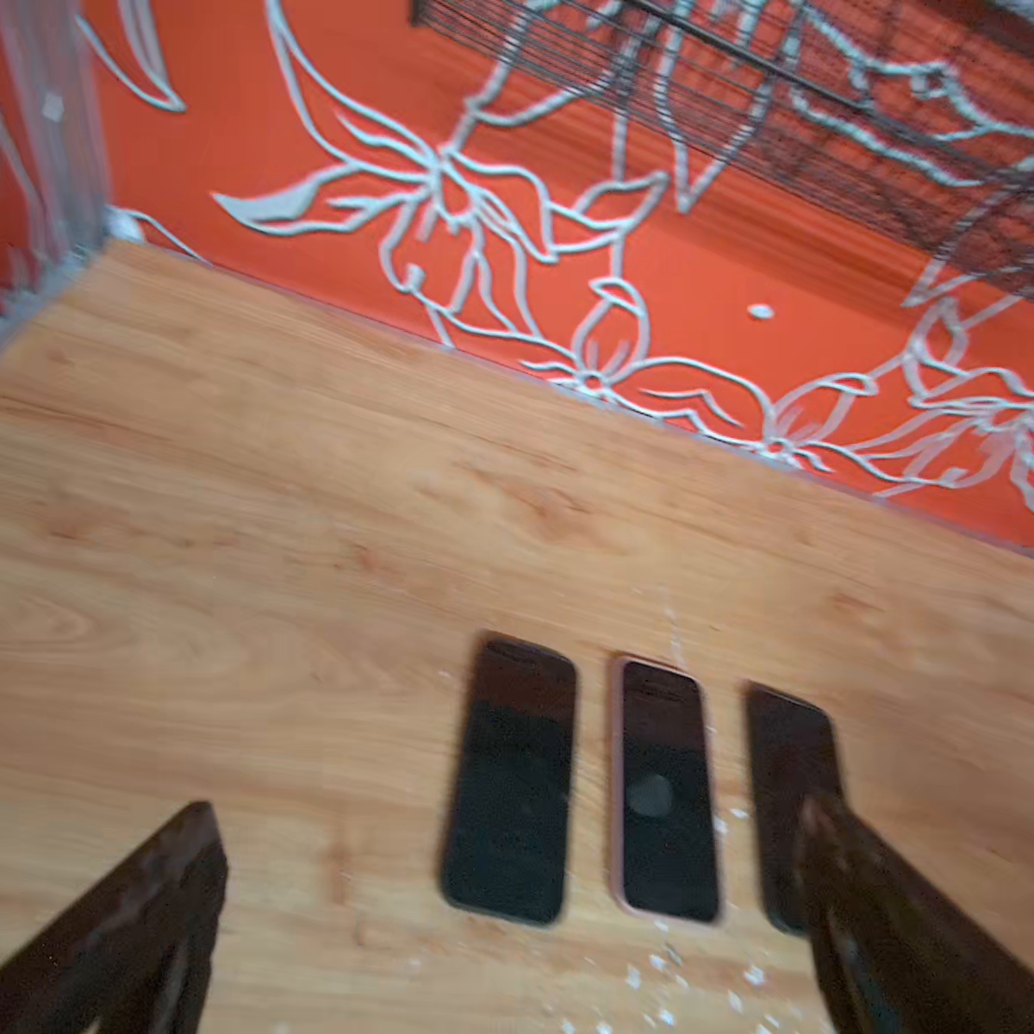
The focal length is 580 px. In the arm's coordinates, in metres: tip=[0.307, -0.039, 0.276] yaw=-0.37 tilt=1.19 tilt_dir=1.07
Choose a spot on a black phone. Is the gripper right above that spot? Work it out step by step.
Black phone: at (790, 726)
Where the gripper would land: (331, 966)
Offset right in the image ≈ 0.321 m
Offset up in the image ≈ 0.141 m
Image right, in the arm's axes = (cos(yaw), sin(yaw)) = (cos(-0.37), sin(-0.37)) = (0.932, -0.362)
Image up, in the arm's axes = (-sin(yaw), cos(yaw)) = (0.362, 0.932)
Move = offset right * image right + offset up * image up = 0.321 * (0.932, -0.362) + 0.141 * (0.362, 0.932) = (0.350, 0.015) m
Goal = tip + move = (0.307, -0.039) + (0.350, 0.015) = (0.657, -0.024) m
Length of the move = sqrt(0.350^2 + 0.015^2) = 0.350 m
Lined up (within 0.02 m)? 0.350 >= 0.02, so no
